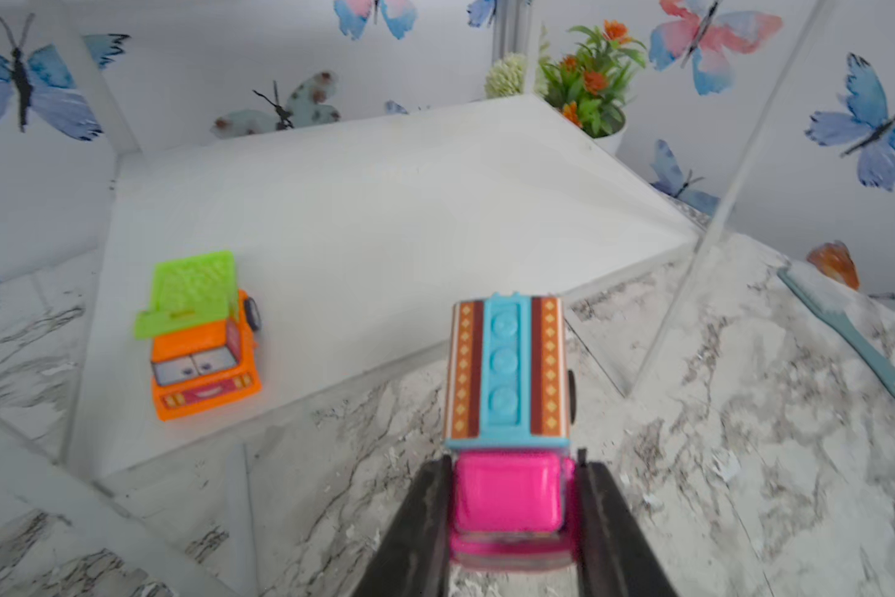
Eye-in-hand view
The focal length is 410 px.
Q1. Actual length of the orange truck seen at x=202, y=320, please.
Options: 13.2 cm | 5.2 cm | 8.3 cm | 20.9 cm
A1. 5.2 cm

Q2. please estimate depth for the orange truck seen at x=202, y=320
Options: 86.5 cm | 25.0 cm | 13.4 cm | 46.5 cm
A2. 13.4 cm

